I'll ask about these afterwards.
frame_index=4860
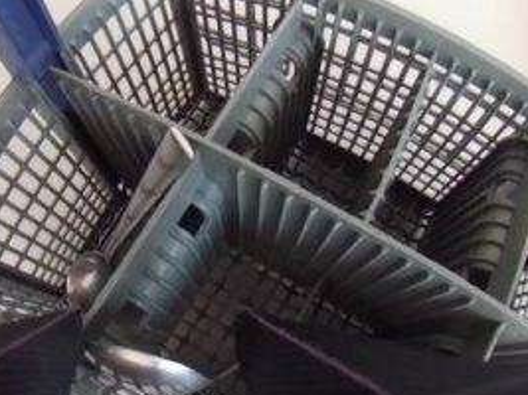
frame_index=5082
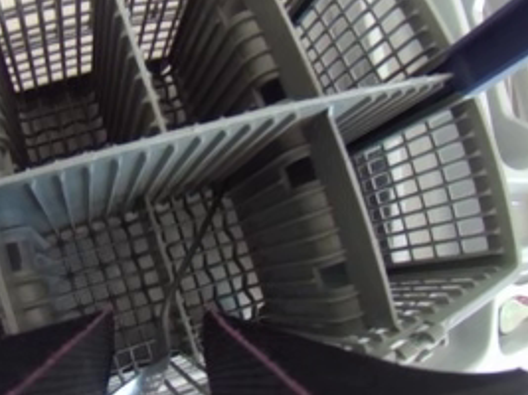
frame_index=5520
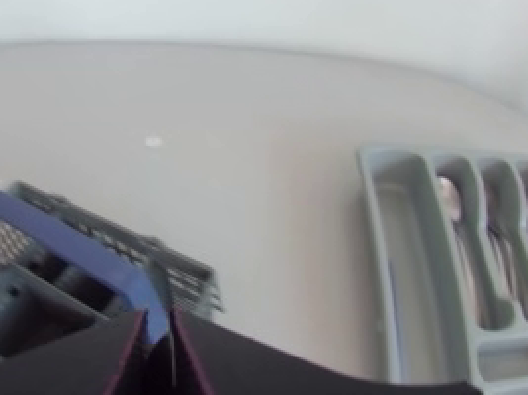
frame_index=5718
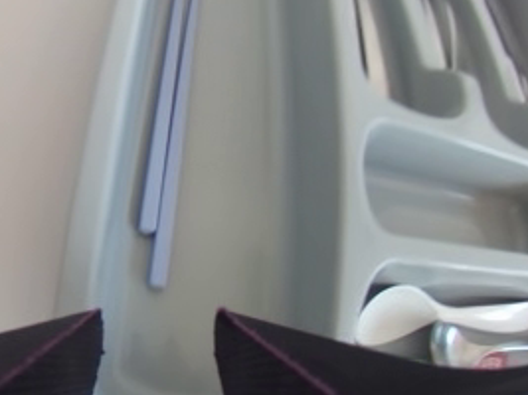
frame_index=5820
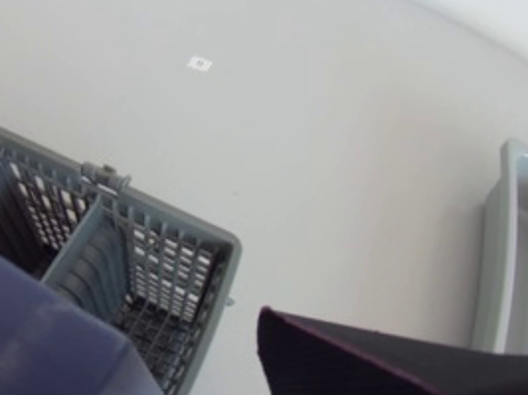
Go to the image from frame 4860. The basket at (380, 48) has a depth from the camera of 162mm.
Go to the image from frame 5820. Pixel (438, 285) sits 306mm from the camera.
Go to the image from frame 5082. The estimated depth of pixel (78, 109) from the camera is 212mm.
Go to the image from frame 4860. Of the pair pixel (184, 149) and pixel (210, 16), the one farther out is pixel (210, 16).
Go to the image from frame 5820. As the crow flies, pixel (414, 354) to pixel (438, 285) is 261mm.
